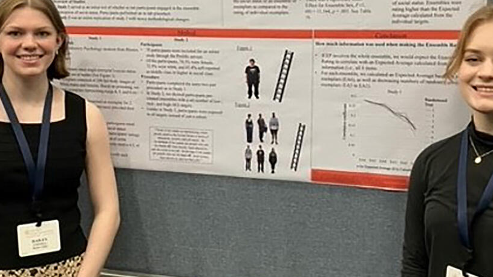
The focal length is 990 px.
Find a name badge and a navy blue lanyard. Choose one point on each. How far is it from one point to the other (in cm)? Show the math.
Name badge: pixel (38, 238), depth ≈ 249.2 cm
Navy blue lanyard: pixel (25, 149), depth ≈ 246.7 cm
Difference in the image plane ≈ 22.7 cm
Depth difference = 249.2 - 246.7 = 2.5 cm
Total distance = √(difference in the image plane² + depth difference²) = √(22.7² + 2.5²) = 22.8 cm
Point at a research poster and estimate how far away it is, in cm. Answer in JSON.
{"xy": [273, 13], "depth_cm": 256.7}
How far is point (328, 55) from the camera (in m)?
2.525
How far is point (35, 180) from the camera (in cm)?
247.3
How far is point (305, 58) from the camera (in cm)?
254.4
